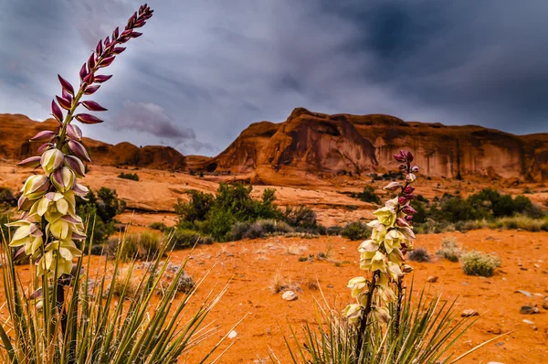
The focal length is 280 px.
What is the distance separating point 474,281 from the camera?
543cm

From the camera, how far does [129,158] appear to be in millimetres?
59969

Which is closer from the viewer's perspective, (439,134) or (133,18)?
(133,18)

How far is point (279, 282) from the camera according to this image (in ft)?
15.7

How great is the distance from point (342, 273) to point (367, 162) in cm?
5112

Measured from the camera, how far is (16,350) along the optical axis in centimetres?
106

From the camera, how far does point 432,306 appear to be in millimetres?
1777

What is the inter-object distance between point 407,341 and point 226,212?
10.5 m

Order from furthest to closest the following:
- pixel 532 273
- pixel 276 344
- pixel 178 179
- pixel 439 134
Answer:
pixel 439 134
pixel 178 179
pixel 532 273
pixel 276 344

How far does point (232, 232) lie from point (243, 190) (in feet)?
11.4

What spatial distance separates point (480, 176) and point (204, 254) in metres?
62.7

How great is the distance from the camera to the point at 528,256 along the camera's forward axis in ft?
23.3

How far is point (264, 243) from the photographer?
887 centimetres

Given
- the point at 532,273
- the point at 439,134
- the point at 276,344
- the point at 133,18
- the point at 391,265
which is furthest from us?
the point at 439,134

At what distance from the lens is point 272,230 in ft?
35.5

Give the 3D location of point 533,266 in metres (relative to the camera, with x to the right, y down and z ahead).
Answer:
(5.74, 1.87, 6.27)

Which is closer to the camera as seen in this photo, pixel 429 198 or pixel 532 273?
pixel 532 273

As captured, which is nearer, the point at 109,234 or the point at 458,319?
the point at 458,319

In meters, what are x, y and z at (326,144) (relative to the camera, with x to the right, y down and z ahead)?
(9.33, -6.57, 50.41)

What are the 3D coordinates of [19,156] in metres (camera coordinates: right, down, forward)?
(-37.69, -3.72, 42.06)

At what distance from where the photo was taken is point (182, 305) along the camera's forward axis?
1304 millimetres

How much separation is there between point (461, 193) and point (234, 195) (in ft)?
113

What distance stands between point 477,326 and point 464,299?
1.00 metres
